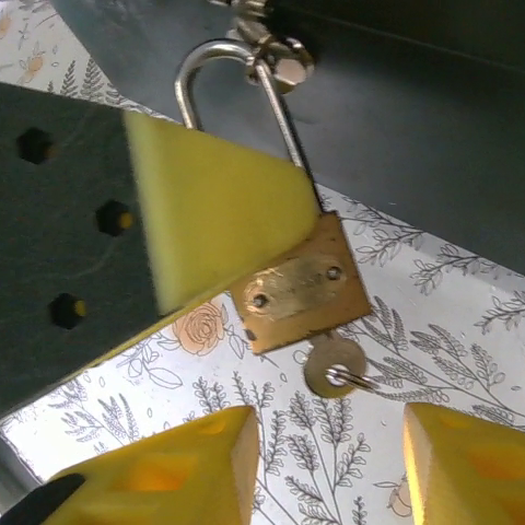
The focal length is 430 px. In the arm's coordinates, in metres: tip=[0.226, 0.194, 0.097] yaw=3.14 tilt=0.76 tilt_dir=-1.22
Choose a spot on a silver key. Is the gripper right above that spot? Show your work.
Silver key: pixel (334, 366)
Where the gripper would land: (396, 401)
Gap right in the image ≈ -0.001 m
Gap up in the image ≈ 0.013 m
Image right, in the arm's axes = (cos(yaw), sin(yaw)) = (cos(3.14), sin(3.14)) = (-1.000, 0.002)
Image up, in the arm's axes = (-sin(yaw), cos(yaw)) = (-0.002, -1.000)
Move = gap right * image right + gap up * image up = -0.001 * (-1.000, 0.002) + 0.013 * (-0.002, -1.000) = (0.001, -0.013) m
Target = tip + move = (0.226, 0.194) + (0.001, -0.013) = (0.227, 0.181) m
Length of the move = sqrt(0.001^2 + (-0.013)^2) = 0.013 m
Lined up (within 0.02 m)? 0.013 < 0.02, so yes
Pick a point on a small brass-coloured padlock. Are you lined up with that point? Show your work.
Small brass-coloured padlock: pixel (302, 287)
Where the gripper would land: (396, 401)
Gap right in the image ≈ -0.004 m
Gap up in the image ≈ 0.030 m
Image right, in the arm's axes = (cos(yaw), sin(yaw)) = (cos(3.14), sin(3.14)) = (-1.000, 0.002)
Image up, in the arm's axes = (-sin(yaw), cos(yaw)) = (-0.002, -1.000)
Move = gap right * image right + gap up * image up = -0.004 * (-1.000, 0.002) + 0.030 * (-0.002, -1.000) = (0.004, -0.030) m
Target = tip + move = (0.226, 0.194) + (0.004, -0.030) = (0.230, 0.164) m
Length of the move = sqrt(0.004^2 + (-0.030)^2) = 0.030 m
Lined up (within 0.02 m)? 0.030 >= 0.02, so no
